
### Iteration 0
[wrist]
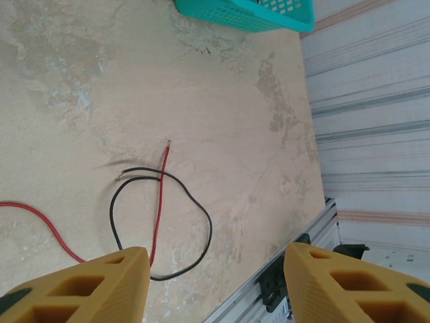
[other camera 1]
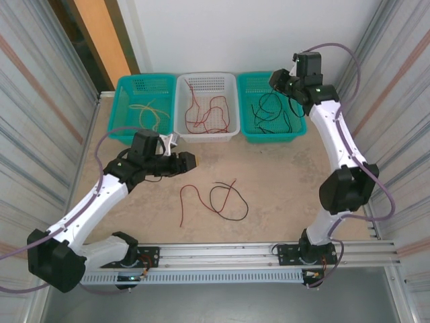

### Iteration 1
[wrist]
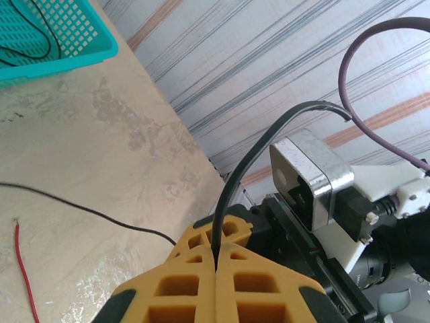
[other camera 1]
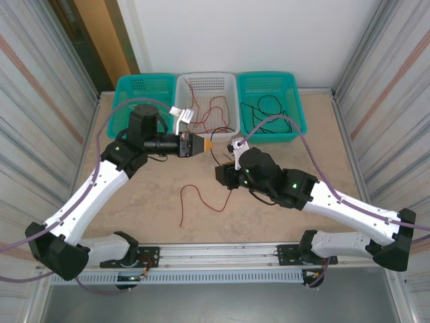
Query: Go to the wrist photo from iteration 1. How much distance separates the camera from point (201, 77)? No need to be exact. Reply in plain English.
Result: Somewhere near 725 millimetres.
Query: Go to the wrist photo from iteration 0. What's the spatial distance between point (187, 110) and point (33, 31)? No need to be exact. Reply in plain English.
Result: It comes to 187 millimetres.
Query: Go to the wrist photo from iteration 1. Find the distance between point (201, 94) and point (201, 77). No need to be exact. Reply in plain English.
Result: Around 47 millimetres, point to point.
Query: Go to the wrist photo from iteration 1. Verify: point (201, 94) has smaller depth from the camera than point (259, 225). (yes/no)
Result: No
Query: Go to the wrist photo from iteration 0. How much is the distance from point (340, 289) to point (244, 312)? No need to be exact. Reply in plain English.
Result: Roughly 420 millimetres.
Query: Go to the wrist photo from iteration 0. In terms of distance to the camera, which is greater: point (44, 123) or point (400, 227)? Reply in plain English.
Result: Point (400, 227), it's more distant.
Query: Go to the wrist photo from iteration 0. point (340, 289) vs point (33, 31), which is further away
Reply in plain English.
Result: Point (33, 31) lies farther out.
